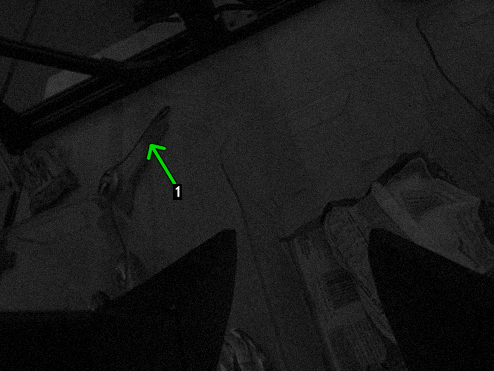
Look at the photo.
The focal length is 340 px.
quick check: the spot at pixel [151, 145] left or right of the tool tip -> left
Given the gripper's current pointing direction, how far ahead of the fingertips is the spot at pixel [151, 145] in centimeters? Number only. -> 36.2
